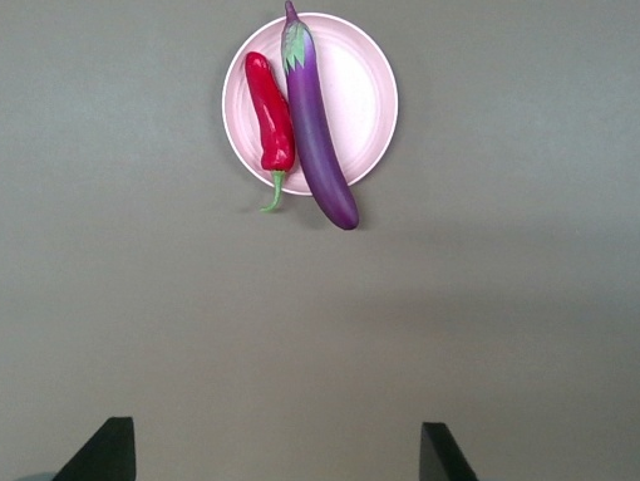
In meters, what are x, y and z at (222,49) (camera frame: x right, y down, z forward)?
(-0.113, -0.221, 0.572)

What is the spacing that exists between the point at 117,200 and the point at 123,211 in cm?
1.5

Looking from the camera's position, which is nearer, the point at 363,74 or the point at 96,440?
the point at 96,440

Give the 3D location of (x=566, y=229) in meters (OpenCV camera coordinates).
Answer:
(0.307, -0.014, 0.612)

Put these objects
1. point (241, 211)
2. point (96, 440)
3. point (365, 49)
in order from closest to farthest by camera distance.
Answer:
point (96, 440) → point (365, 49) → point (241, 211)

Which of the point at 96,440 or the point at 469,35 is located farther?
the point at 469,35

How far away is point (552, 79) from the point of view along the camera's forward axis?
0.587 meters

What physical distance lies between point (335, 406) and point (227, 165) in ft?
1.115

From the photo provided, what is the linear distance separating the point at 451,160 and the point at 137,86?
383mm

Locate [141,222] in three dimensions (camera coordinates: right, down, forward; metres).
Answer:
(-0.220, -0.021, 0.595)

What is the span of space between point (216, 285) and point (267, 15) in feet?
1.066

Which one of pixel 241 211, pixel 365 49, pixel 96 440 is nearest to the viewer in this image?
pixel 96 440

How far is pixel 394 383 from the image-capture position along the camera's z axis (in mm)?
632

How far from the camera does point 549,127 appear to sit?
59.5cm

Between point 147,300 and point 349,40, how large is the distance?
1.299 feet

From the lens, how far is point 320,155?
1.746 ft

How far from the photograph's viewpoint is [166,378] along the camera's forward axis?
2.043 ft

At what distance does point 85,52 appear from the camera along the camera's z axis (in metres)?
0.566

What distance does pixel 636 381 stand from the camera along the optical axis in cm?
64.2

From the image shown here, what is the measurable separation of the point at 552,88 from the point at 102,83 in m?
0.531

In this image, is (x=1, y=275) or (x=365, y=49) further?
(x=1, y=275)

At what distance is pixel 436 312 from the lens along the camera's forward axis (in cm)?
62.1

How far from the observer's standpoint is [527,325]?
0.627m
